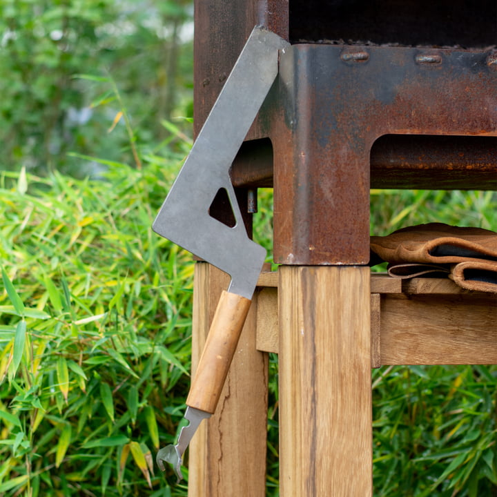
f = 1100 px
Please work out how wide the wooden leg at 236,407 is.
A: 0.04 m
B: 0.02 m
C: 0.08 m
Answer: C
Guess the length of the wooden handle.
A: 0.02 m
B: 0.12 m
C: 0.04 m
D: 0.07 m
Answer: B
The charcoal rake tool, length end to end?
A: 0.78 m
B: 0.47 m
Answer: B
